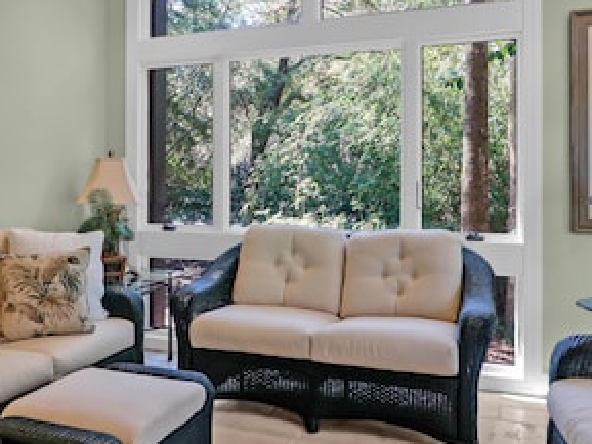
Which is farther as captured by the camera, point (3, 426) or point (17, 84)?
point (17, 84)

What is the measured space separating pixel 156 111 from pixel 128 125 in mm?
250

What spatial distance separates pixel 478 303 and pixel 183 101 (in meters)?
2.61

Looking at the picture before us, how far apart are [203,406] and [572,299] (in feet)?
7.84

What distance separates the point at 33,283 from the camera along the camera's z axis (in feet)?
10.2

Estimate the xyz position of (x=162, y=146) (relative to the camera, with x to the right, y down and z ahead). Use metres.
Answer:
(-1.03, -0.58, 4.87)

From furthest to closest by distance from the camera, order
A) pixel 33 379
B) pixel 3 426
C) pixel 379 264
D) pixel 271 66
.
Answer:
pixel 271 66
pixel 379 264
pixel 33 379
pixel 3 426

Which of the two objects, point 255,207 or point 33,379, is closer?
point 33,379

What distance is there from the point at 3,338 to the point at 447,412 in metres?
2.13

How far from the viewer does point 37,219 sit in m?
4.08

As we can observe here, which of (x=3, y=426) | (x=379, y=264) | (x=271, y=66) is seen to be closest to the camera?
(x=3, y=426)

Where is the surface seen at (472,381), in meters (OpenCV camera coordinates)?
(0.78, 0.72, 3.10)

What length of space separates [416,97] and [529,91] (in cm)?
64

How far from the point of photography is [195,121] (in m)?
4.76

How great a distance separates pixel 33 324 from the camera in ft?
10.0

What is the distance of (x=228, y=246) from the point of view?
181 inches

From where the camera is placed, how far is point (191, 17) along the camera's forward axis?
4.70 metres

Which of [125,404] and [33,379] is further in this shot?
[33,379]

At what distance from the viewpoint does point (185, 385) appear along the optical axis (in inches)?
98.6

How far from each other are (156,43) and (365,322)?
8.72 feet

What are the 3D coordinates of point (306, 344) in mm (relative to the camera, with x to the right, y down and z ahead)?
(36, 603, 3279)

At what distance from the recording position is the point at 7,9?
374 cm

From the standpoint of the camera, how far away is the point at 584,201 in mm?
3895
